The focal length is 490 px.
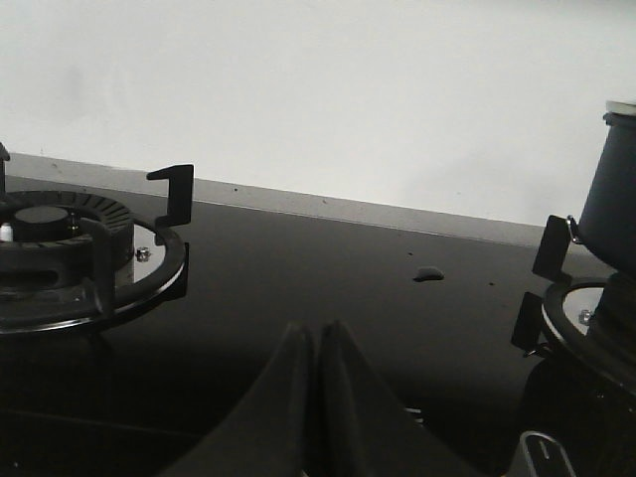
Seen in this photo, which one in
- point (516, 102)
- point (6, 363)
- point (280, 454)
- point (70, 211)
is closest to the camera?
point (280, 454)

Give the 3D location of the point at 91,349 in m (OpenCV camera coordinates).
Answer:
(-0.120, 0.069, 0.262)

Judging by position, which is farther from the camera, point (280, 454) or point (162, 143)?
point (162, 143)

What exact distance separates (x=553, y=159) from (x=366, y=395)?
54.7 cm

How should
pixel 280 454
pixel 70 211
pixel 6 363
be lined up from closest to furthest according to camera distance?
pixel 280 454, pixel 6 363, pixel 70 211

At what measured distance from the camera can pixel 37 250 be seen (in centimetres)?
28.4

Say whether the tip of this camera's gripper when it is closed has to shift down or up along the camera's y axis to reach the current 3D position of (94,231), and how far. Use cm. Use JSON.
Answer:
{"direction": "up", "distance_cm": 2.7}

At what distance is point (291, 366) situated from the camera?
3.53 inches

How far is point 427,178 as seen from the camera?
56.8 centimetres

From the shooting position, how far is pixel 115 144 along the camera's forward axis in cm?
56.5

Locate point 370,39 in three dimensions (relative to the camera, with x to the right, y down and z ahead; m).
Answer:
(0.054, -0.188, 0.515)

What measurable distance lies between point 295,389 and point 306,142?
0.489 metres

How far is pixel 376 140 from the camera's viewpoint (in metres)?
0.554

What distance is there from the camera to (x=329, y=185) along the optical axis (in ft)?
1.887

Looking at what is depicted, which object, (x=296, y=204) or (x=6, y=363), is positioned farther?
(x=296, y=204)

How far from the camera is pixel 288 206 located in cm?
52.7

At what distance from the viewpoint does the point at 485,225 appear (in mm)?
557

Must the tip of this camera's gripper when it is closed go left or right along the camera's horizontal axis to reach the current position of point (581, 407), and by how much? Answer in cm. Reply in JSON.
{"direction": "right", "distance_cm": 14.3}

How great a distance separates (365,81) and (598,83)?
0.248 meters

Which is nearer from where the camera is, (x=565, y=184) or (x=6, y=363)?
(x=6, y=363)

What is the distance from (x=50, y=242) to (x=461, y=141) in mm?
423

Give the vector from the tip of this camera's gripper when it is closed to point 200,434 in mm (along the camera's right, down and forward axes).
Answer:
(-52, 62, 101)

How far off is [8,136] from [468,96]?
51.9cm

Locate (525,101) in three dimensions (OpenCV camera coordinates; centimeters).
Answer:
(22.3, -12.6, 53.4)

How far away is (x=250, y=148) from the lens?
56.1 cm

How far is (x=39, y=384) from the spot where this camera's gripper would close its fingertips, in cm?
18.3

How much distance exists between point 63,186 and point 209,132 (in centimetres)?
15.9
